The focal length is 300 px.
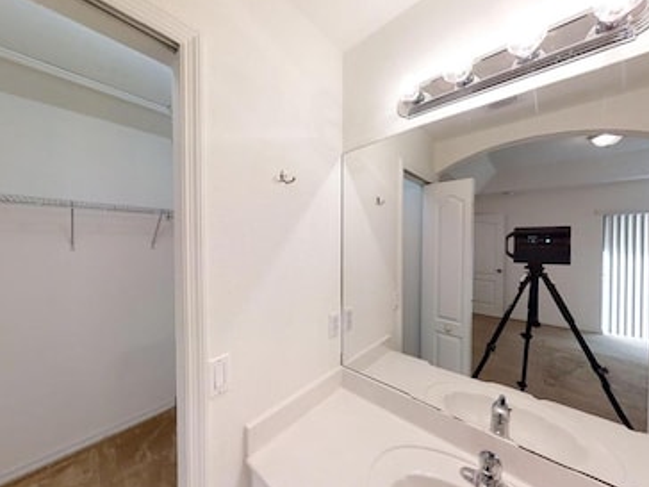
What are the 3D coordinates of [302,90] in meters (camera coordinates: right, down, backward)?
(-0.10, -0.56, -1.11)

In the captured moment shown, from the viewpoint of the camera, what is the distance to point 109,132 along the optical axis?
6.30 ft

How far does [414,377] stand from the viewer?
1.16 m

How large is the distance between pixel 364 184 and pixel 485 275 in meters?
0.58

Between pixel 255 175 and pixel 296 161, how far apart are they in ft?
0.71

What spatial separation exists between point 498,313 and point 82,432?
256 cm

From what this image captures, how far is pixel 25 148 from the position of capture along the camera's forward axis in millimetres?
1608

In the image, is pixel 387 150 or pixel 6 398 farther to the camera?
pixel 6 398

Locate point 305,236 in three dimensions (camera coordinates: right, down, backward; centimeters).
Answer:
(-9, -3, -113)

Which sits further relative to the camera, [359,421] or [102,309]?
[102,309]

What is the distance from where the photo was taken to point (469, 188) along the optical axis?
112cm

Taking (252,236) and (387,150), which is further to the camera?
(387,150)

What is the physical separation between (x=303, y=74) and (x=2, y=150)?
180 centimetres

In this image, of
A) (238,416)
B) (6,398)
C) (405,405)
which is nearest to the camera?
(238,416)

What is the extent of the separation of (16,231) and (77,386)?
3.48 ft

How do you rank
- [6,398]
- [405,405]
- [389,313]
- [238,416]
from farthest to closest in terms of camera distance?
1. [6,398]
2. [389,313]
3. [405,405]
4. [238,416]

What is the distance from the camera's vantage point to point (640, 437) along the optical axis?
81 cm

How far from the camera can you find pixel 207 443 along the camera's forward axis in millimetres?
802

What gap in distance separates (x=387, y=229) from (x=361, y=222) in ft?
0.39

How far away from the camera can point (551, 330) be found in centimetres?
98

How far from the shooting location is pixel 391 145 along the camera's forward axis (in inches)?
49.0

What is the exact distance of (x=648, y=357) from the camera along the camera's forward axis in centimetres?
83

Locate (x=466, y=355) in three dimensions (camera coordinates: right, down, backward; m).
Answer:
(0.47, 0.39, -1.10)
